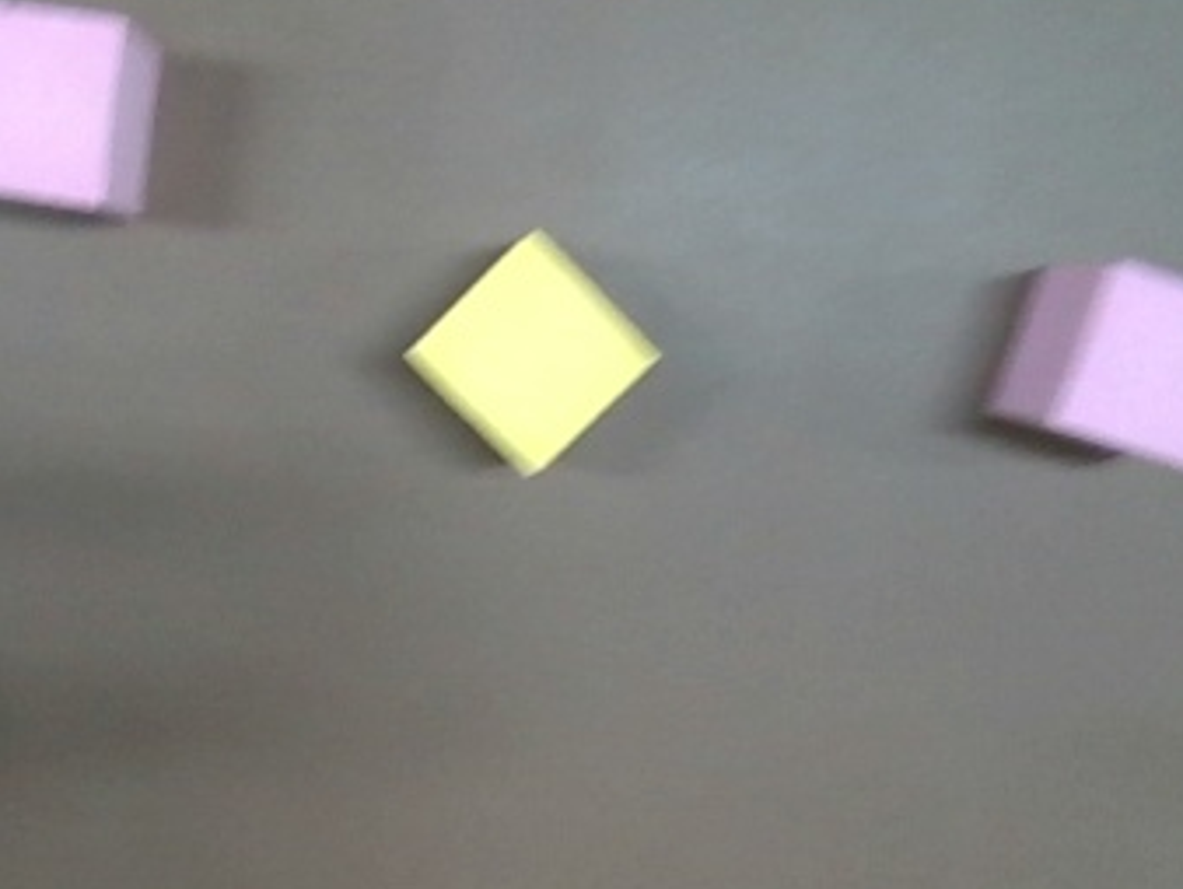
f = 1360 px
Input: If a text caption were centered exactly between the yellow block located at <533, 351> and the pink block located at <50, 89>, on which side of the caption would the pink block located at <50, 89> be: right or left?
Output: left
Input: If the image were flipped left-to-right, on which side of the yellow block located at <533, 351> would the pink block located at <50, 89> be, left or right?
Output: right
